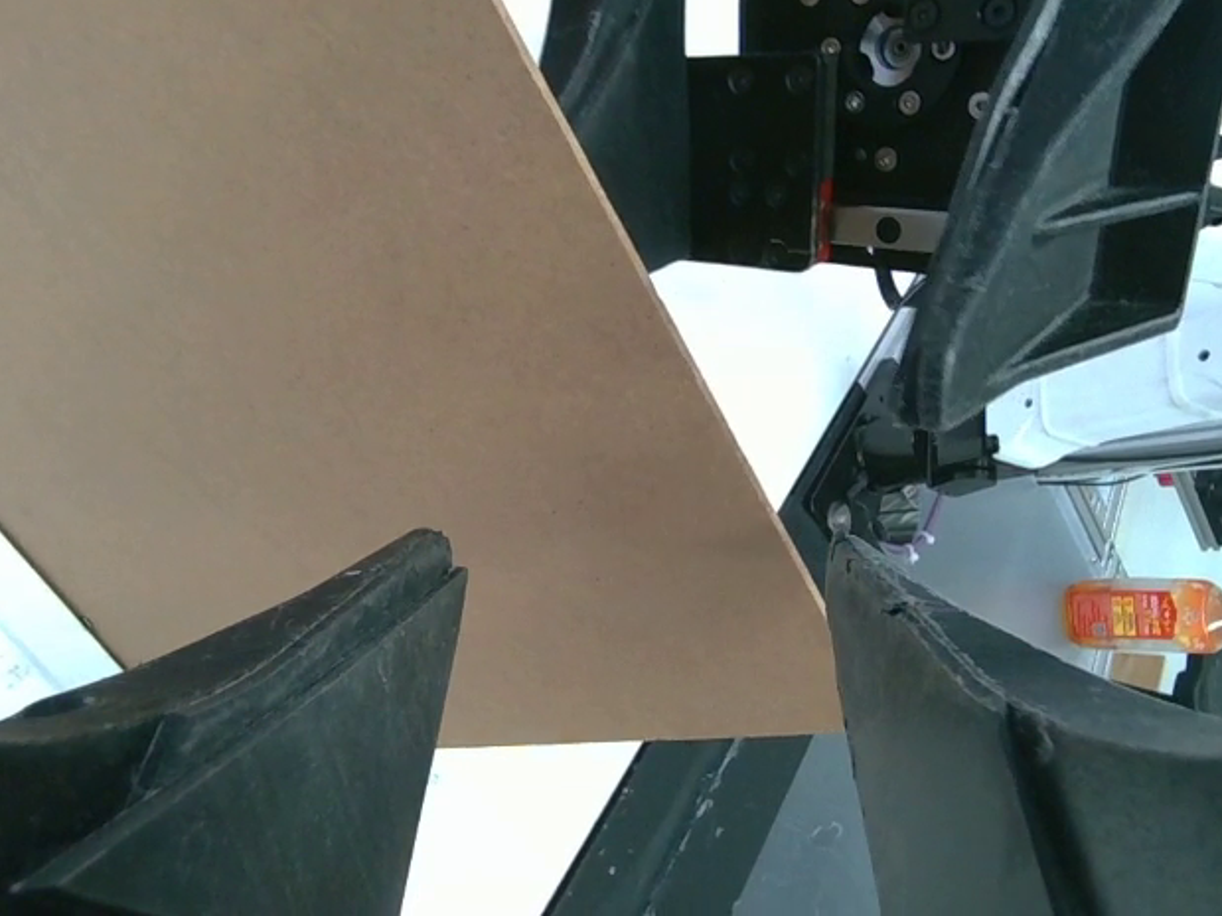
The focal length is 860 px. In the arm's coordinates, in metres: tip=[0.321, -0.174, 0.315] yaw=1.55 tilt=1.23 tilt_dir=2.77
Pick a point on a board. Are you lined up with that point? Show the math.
Board: pixel (328, 324)
Going straight down, the gripper lands at: (167, 589)
Gap right in the image ≈ -0.034 m (as if seen from straight overhead; perspective puts the point's pixel right of the landing spot)
Gap up in the image ≈ 0.048 m
Image right, in the arm's axes = (cos(yaw), sin(yaw)) = (cos(1.55), sin(1.55)) = (0.021, 1.000)
Image up, in the arm's axes = (-sin(yaw), cos(yaw)) = (-1.000, 0.021)
Move = gap right × image right + gap up × image up = -0.034 × (0.021, 1.000) + 0.048 × (-1.000, 0.021) = (-0.049, -0.033) m
Goal = tip + move = (0.321, -0.174) + (-0.049, -0.033) = (0.272, -0.207) m
Distance to move = √((-0.049)² + (-0.033)²) = 0.059 m
Lined up (within 0.02 m)? 0.059 ≥ 0.02, so no
